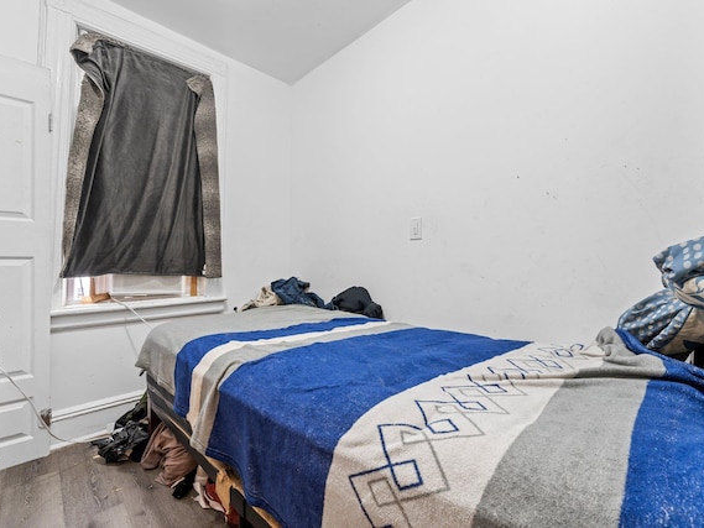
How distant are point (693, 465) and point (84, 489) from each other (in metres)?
2.05

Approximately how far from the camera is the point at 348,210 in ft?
7.98

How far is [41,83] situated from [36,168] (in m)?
0.45

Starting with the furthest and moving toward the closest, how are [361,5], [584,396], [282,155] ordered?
1. [282,155]
2. [361,5]
3. [584,396]

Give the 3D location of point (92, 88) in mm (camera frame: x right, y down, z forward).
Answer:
(-1497, -1011, 1935)

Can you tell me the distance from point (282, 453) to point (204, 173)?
6.98 feet

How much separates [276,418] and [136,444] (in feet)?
4.49

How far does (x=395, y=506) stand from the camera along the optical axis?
54 centimetres

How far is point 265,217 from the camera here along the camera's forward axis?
2.80 metres

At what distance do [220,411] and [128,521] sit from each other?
713 mm

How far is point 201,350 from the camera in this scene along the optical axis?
128 centimetres

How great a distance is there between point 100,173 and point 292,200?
4.44 ft

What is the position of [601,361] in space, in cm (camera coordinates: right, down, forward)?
(72, 28, 97)

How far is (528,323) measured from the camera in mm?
1544

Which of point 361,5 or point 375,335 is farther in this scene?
point 361,5

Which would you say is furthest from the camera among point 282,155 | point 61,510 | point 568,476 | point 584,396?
point 282,155

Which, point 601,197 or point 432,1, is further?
point 432,1

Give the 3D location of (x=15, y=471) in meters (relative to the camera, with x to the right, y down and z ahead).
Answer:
(-1.61, 0.99, 1.60)

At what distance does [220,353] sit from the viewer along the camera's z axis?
3.96ft

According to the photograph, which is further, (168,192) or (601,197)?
(168,192)

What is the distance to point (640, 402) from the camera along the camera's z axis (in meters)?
0.72

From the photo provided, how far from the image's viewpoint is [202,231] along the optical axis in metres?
2.42

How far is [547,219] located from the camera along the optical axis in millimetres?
1483
